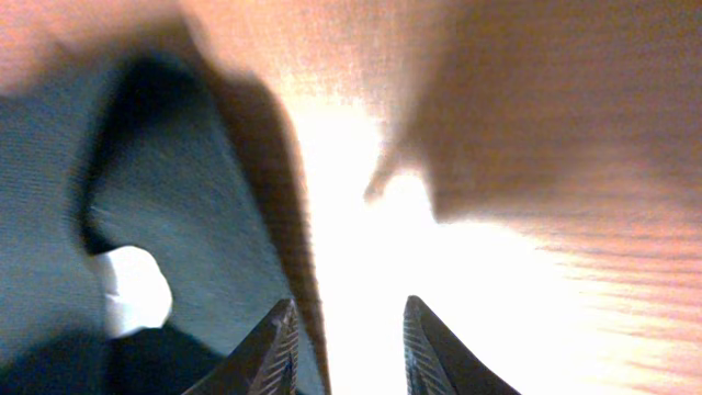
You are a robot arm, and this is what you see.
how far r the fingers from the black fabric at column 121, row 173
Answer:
I estimate 108mm.
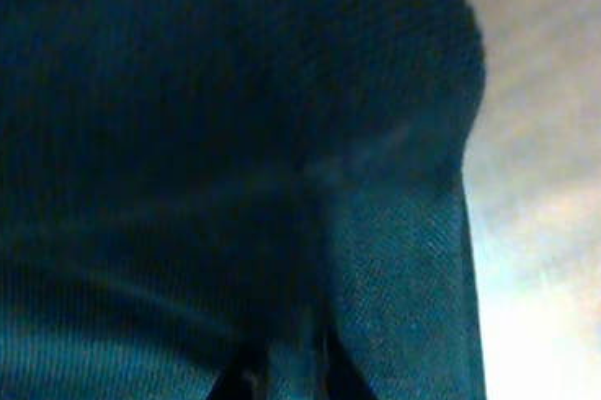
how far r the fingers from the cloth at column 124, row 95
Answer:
I estimate 56mm.
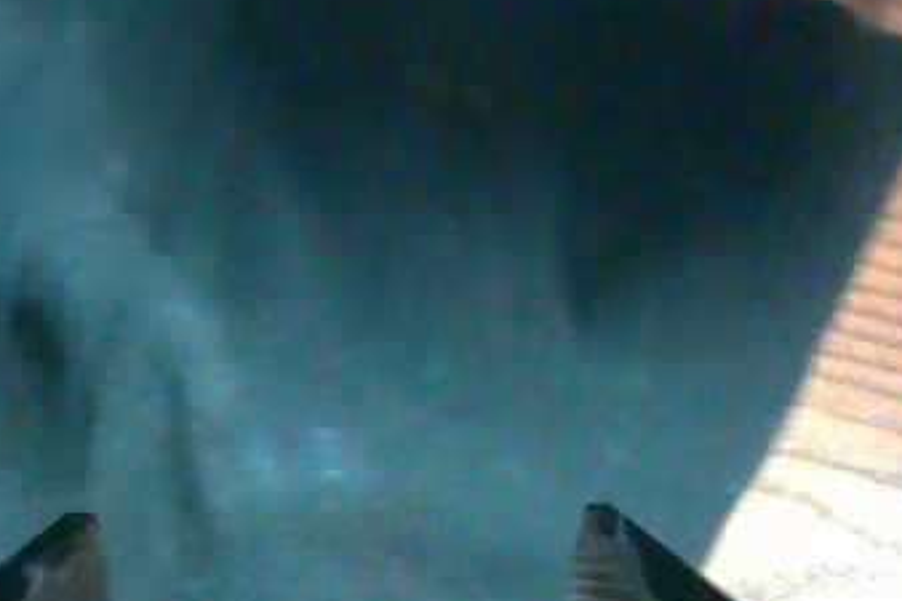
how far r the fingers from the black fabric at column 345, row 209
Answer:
I estimate 74mm.
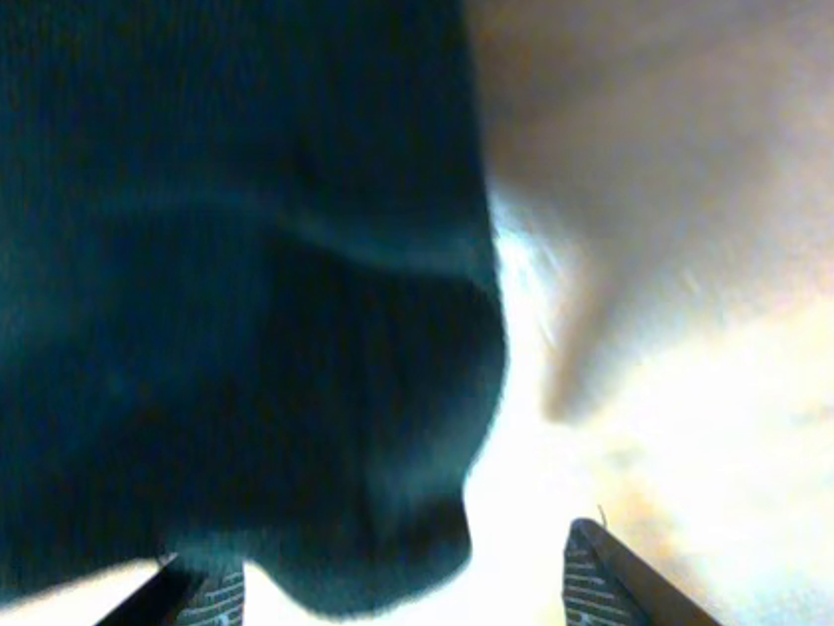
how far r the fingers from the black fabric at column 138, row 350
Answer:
I estimate 49mm.
